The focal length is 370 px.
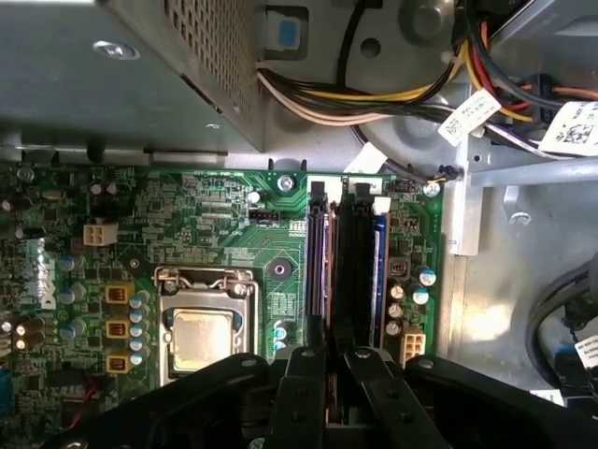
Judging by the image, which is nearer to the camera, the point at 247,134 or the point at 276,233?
the point at 247,134

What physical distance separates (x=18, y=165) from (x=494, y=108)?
9.03 inches

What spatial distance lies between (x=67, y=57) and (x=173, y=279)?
0.141 metres

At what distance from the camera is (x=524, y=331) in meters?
0.204

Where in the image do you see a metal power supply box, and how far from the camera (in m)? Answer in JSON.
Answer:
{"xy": [122, 74], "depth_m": 0.067}

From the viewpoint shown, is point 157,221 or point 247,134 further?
point 157,221

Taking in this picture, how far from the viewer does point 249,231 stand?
0.186 metres

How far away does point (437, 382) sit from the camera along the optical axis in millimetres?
99

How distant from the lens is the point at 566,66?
0.154 meters

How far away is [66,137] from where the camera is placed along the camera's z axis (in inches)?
6.19

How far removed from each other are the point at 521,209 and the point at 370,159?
9.0 cm

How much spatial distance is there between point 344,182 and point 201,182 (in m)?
0.071

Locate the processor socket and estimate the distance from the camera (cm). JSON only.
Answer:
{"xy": [202, 337], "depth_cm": 18.7}

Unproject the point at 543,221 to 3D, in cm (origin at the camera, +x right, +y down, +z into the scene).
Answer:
(13.3, -0.4, 19.9)

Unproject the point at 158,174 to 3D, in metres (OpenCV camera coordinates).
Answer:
(-0.071, -0.027, 0.185)

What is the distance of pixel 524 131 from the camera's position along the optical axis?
174 millimetres

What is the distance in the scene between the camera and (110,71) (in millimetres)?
65

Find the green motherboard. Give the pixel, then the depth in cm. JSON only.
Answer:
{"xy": [234, 233], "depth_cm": 18.6}

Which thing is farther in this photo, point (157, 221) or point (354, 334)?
point (157, 221)

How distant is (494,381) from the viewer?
0.315ft
